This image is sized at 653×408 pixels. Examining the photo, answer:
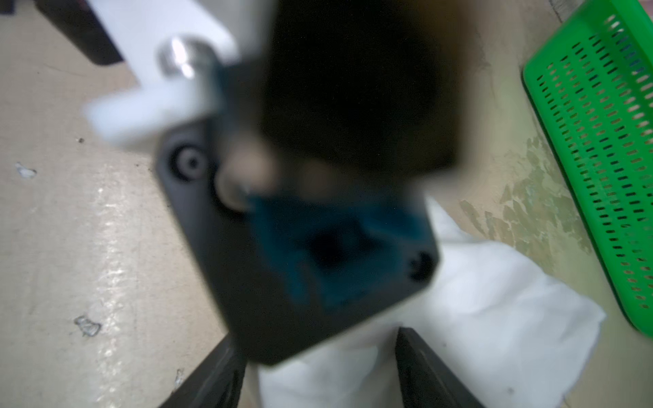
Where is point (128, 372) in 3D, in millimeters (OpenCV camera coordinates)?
(-93, 75, 108)

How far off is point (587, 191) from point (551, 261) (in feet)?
0.286

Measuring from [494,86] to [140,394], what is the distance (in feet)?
1.169

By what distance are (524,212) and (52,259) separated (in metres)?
0.330

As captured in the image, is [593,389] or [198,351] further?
[593,389]

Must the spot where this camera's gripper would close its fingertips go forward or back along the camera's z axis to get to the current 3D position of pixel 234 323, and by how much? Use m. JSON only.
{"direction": "back", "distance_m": 0.052}

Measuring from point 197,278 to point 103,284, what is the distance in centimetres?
4.1

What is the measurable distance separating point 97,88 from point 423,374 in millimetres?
202

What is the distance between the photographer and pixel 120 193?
0.122 m

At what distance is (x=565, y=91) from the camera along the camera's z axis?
235 mm

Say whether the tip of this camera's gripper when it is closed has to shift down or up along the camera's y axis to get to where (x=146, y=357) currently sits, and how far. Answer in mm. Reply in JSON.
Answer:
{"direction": "down", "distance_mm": 20}

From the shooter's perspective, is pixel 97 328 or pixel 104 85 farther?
pixel 104 85

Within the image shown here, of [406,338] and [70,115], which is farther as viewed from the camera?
[70,115]

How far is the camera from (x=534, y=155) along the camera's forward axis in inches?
9.22

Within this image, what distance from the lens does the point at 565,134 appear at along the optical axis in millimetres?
239

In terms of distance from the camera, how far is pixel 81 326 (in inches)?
4.19

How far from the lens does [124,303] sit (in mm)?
113

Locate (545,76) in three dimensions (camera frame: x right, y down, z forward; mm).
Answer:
(241, -127, 247)

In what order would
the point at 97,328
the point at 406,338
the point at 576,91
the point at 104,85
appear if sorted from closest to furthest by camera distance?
1. the point at 406,338
2. the point at 97,328
3. the point at 104,85
4. the point at 576,91

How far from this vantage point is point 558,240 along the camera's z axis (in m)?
0.216

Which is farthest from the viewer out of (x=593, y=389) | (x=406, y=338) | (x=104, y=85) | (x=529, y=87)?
(x=529, y=87)

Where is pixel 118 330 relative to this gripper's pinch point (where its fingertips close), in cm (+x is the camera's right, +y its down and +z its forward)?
(-10.0, 0.7, 1.5)

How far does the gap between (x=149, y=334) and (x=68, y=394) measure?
0.034 metres

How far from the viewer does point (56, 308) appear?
0.105m

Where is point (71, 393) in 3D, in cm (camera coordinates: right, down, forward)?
(-11.2, 7.9, 10.1)

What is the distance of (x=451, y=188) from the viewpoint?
0.622 ft

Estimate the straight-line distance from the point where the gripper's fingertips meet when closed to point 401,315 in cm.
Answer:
3.8
